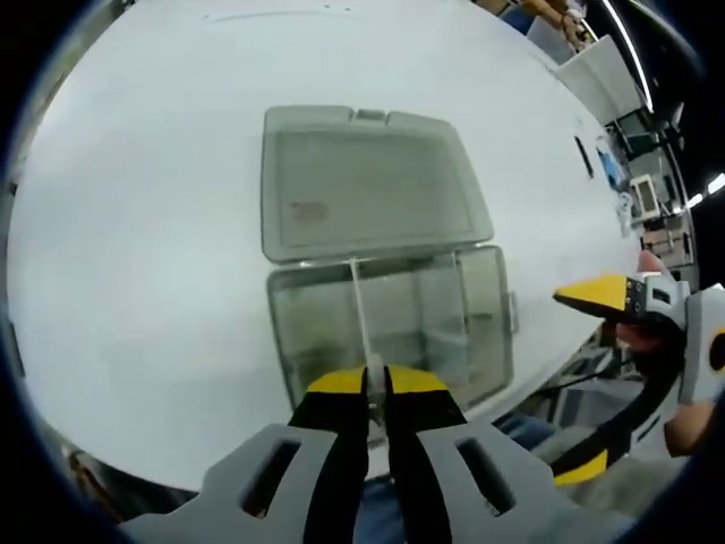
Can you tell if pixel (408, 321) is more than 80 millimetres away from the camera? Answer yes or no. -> yes
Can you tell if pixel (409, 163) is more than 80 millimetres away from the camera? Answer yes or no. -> yes
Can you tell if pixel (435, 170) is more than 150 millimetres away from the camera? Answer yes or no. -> yes
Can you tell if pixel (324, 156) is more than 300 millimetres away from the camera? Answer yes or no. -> no
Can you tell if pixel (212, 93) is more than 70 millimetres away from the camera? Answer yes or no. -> yes
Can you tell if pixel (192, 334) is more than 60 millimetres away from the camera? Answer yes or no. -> yes
